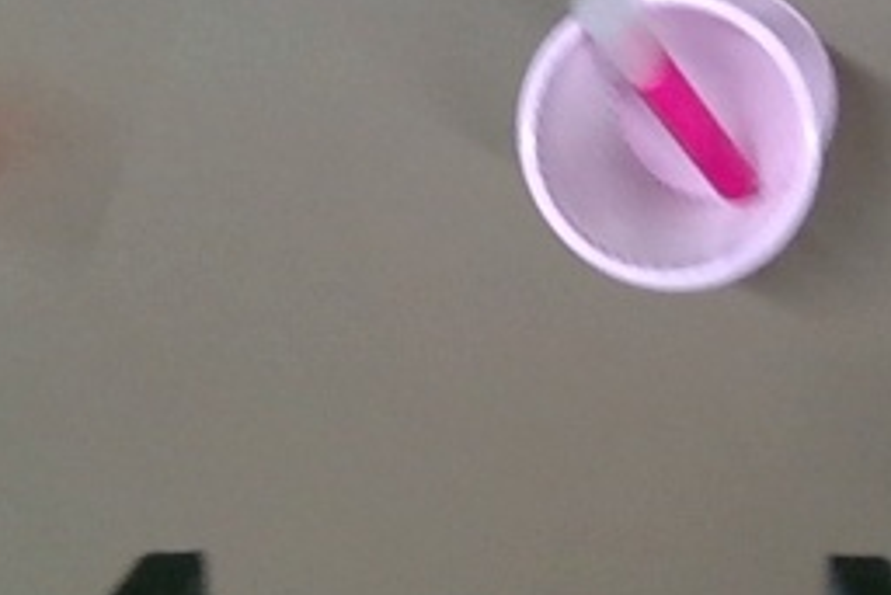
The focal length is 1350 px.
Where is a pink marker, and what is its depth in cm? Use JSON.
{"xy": [610, 15], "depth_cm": 38.8}
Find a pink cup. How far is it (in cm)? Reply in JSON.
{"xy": [628, 200], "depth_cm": 46.0}
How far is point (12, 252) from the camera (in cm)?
57.6
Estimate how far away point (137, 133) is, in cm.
55.1
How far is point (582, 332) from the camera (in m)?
0.519
